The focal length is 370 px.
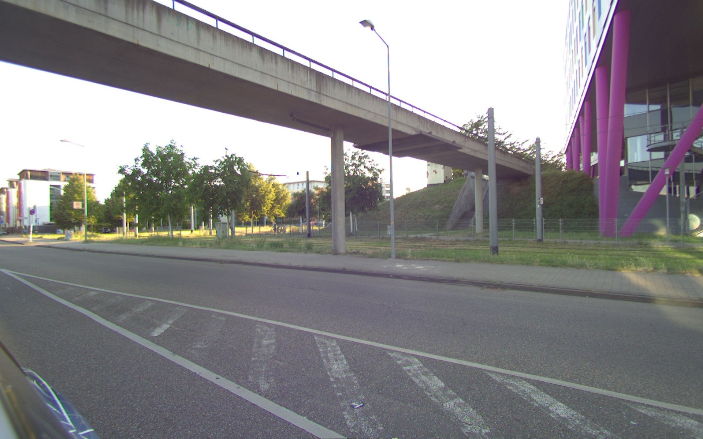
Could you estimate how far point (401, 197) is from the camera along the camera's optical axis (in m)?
46.7

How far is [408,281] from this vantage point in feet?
32.7

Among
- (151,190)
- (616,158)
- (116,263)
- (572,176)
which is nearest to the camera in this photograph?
(116,263)

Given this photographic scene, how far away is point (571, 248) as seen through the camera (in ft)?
64.6

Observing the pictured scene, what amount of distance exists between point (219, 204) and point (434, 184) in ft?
99.7

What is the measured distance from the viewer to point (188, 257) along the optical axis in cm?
1690

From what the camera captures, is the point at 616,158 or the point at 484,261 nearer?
the point at 484,261

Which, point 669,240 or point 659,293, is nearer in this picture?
point 659,293

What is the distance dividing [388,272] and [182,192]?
68.7 feet

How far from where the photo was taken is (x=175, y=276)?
11.0 m

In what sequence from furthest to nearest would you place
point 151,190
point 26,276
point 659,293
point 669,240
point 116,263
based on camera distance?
point 151,190 > point 669,240 > point 116,263 > point 26,276 > point 659,293

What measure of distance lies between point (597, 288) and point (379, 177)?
27.1 metres

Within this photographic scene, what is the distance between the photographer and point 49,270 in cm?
1250

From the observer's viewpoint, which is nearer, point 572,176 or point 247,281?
point 247,281

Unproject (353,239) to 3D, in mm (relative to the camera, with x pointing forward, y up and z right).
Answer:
(30666, -1720, 666)

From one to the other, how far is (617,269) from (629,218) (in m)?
18.6

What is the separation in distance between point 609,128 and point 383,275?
19262mm

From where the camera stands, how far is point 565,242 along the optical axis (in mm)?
20808

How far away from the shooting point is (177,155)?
27540 millimetres

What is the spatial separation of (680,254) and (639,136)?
2095 centimetres

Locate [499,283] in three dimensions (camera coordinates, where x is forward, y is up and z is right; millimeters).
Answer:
(8871, -1538, 3721)

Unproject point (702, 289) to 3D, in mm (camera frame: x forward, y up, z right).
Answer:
(7608, -1438, 7417)

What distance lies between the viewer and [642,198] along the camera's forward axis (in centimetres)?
2975
